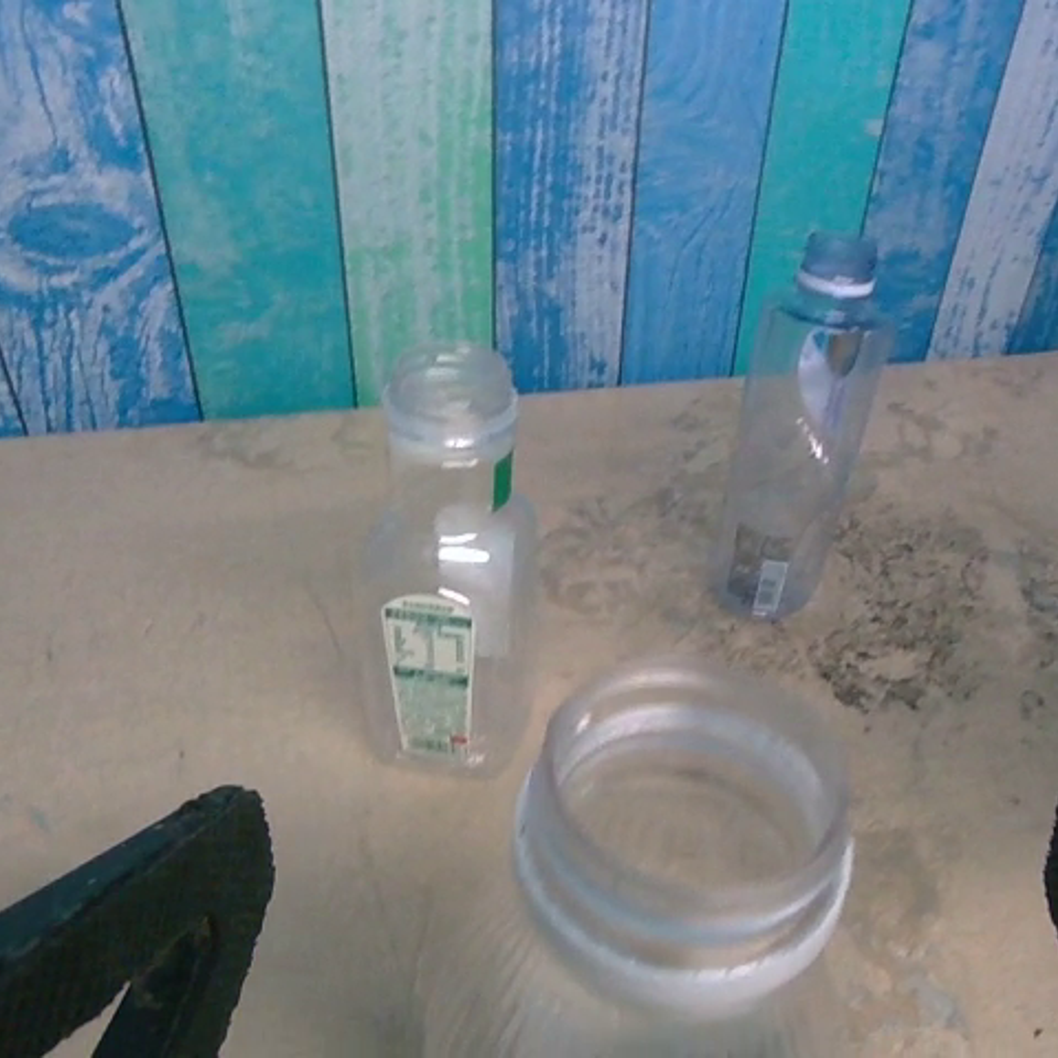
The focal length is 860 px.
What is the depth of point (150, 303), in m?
0.501
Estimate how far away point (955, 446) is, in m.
0.609
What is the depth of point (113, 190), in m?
0.465
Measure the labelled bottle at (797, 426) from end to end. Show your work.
Physical size ≈ 17.9 cm
Edge pixels: (742, 614), (853, 237)
Apparent size = √((853 − 742)² + (614 − 237)²) = 393 px
